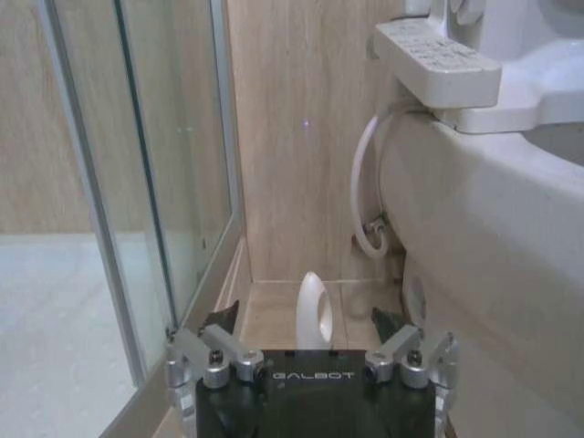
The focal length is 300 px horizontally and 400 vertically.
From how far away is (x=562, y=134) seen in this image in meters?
0.365

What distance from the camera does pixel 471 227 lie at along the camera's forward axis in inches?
13.48

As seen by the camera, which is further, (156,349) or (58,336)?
(58,336)

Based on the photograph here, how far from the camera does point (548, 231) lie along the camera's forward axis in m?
0.258

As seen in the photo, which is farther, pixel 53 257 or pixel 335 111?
pixel 53 257

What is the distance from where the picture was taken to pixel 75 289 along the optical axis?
2.420 ft

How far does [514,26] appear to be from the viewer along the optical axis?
390 mm

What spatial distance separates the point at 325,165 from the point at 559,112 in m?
0.415

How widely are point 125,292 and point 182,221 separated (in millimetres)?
203

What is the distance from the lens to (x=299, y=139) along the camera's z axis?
2.268 feet

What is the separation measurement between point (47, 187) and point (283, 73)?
73.9 cm

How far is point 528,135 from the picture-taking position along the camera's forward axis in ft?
1.159

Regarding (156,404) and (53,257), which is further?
(53,257)

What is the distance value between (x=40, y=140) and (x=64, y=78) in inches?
28.91

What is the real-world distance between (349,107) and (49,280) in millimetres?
824

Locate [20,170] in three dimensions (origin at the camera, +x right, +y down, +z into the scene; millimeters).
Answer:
(-787, -110, 842)

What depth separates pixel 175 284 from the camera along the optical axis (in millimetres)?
472

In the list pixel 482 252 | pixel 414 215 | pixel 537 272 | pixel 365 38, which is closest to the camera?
pixel 537 272

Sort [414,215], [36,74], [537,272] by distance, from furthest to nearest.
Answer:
[36,74]
[414,215]
[537,272]

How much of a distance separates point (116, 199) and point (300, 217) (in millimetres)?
440

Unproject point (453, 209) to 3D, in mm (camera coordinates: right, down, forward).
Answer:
(197, -12, 367)

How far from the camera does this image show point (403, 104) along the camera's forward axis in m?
0.485

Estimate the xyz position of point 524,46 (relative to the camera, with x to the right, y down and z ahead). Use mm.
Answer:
(308, -176, 396)
